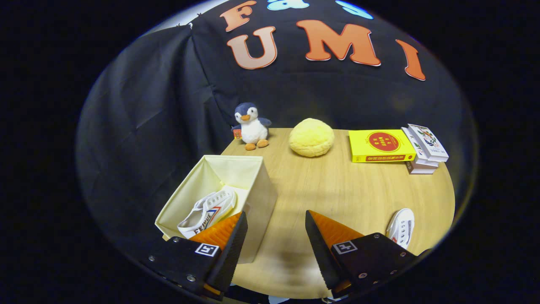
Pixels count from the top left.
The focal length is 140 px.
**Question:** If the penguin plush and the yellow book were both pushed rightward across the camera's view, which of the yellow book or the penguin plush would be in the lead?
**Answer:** the yellow book

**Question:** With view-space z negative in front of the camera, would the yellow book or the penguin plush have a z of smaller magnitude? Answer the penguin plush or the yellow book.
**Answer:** the yellow book

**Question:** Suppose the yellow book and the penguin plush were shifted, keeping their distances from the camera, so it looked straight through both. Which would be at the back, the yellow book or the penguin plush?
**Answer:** the penguin plush

